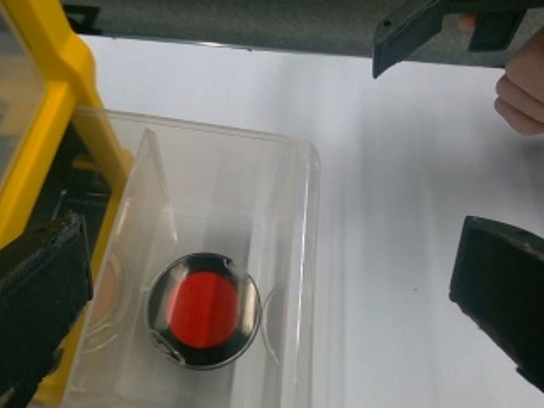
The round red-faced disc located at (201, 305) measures 4.0 centimeters across.
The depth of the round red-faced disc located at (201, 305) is 20.1 centimeters.
